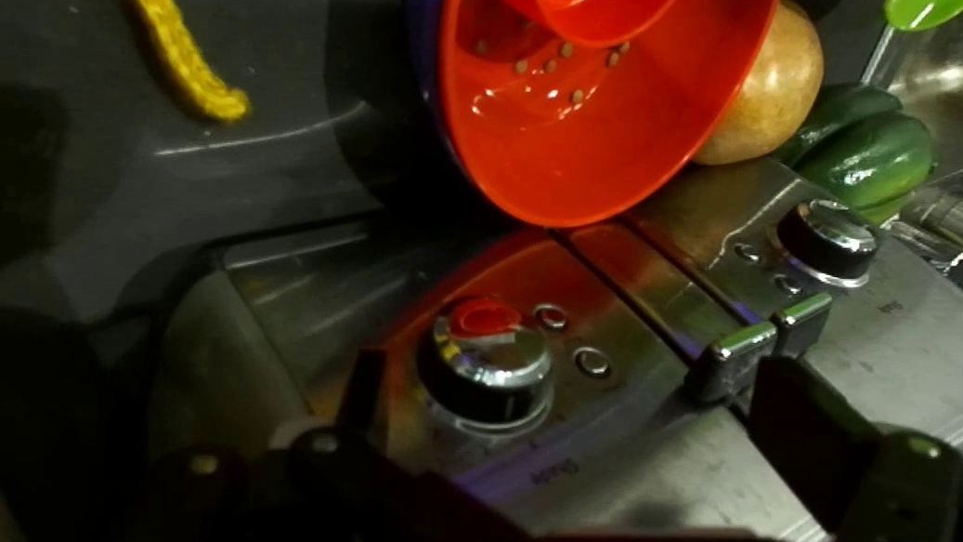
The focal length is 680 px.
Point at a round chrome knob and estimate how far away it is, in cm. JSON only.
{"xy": [485, 363], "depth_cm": 16.4}
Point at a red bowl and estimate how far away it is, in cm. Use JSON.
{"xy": [576, 128], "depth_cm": 25.7}
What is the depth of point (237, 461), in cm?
11.1
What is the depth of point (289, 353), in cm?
17.0
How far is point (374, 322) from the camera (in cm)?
18.4
